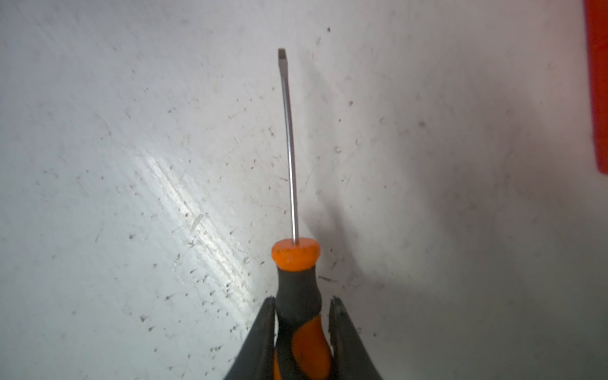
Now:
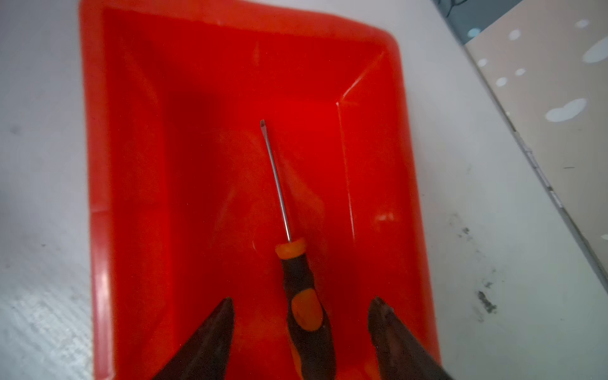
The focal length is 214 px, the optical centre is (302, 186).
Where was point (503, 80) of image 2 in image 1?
out of view
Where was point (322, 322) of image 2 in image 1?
moved
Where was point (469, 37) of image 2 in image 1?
out of view
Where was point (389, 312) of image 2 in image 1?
on the gripper
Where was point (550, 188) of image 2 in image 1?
out of view
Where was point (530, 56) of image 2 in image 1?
out of view
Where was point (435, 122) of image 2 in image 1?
out of view
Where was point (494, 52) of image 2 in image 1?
out of view
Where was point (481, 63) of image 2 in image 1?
out of view
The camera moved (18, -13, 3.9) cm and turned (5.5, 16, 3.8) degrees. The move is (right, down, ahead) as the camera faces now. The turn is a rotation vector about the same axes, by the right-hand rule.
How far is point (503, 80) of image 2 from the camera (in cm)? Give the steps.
In image 1: out of view, so can't triangulate
Estimated depth ≈ 23.8 cm
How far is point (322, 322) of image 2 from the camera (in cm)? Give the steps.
In image 1: it moved, so can't triangulate
Estimated depth ≈ 11.7 cm
